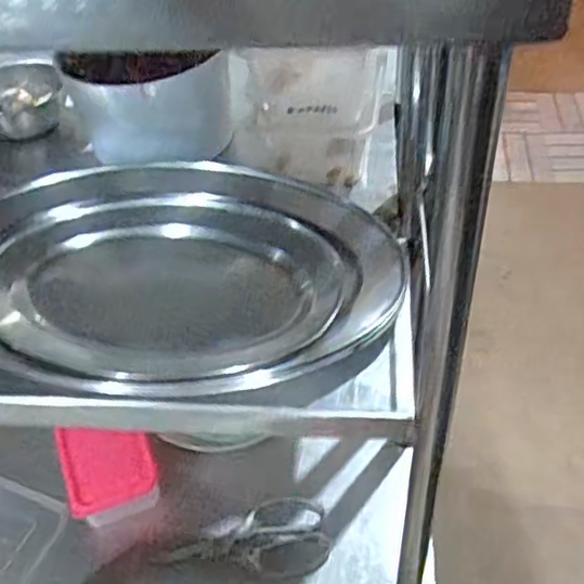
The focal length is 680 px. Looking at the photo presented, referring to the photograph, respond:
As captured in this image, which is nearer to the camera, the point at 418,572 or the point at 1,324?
the point at 1,324

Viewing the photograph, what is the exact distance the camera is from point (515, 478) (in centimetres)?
159.9

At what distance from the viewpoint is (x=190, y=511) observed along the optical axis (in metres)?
0.756

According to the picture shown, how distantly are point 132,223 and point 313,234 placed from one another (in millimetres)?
163

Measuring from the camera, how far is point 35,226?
0.590 metres

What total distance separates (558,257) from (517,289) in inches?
6.78

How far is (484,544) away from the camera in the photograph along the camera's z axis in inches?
59.51

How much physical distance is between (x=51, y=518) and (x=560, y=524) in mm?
1186

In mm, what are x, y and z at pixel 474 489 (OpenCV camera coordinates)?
(423, 458, 1578)

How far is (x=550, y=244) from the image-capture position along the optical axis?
6.911 ft

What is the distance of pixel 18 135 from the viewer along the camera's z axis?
0.736 meters

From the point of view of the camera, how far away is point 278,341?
0.489 metres

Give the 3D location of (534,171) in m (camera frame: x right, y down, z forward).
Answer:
(0.877, -0.433, 2.456)

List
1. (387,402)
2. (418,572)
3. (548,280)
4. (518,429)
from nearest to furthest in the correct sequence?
1. (387,402)
2. (418,572)
3. (518,429)
4. (548,280)

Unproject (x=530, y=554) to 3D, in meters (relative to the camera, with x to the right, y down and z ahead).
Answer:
(0.525, 0.578, 1.495)

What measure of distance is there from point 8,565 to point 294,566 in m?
0.304

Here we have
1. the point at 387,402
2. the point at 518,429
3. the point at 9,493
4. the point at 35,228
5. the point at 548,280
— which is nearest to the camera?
the point at 387,402

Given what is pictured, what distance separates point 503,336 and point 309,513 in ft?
4.611

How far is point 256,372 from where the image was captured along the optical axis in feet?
1.528

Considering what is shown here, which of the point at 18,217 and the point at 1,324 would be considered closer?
the point at 1,324

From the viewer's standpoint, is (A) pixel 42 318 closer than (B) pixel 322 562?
Yes

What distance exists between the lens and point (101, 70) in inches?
23.44

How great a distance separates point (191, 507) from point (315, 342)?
0.366 m
